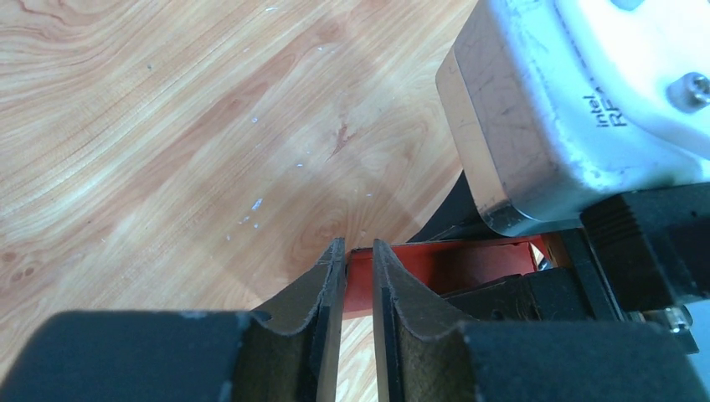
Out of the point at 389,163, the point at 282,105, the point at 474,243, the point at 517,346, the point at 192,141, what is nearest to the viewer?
the point at 517,346

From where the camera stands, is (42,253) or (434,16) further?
(434,16)

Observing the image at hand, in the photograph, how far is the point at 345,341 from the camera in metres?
0.25

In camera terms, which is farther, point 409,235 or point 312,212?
point 409,235

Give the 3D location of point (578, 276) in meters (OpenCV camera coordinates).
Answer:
(0.059, 0.020, 0.097)

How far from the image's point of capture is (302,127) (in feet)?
0.80

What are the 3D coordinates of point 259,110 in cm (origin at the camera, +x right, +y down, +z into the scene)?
(-6.5, -6.0, 23.2)

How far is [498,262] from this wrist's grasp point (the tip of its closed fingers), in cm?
7.9

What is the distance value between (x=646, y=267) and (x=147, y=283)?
0.746ft

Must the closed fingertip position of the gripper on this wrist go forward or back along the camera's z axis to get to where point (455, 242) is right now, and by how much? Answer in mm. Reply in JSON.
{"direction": "forward", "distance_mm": 22}

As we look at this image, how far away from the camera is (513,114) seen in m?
0.06

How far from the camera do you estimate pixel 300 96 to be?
24.2 centimetres

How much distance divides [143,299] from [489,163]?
0.698 ft

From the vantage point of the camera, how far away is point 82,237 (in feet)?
0.64

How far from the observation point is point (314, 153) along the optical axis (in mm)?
245

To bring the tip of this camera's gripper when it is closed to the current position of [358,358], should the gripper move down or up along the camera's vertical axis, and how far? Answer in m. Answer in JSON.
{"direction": "down", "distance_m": 0.091}

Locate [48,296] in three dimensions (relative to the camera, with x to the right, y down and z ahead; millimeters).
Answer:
(-164, 48, 187)

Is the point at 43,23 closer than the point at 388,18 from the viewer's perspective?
Yes

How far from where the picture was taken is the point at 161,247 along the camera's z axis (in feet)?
0.68

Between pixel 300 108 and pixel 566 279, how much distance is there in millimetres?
193

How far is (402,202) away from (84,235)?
0.20 meters

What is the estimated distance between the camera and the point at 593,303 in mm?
95

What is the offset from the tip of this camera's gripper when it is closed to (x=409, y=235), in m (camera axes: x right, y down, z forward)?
(0.038, 0.006, 0.123)

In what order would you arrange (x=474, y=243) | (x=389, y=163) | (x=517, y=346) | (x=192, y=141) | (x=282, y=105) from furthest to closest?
(x=389, y=163) → (x=282, y=105) → (x=192, y=141) → (x=474, y=243) → (x=517, y=346)

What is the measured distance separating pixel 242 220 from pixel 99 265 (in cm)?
7.9

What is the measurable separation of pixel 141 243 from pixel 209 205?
0.04 metres

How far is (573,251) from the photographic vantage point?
9.9cm
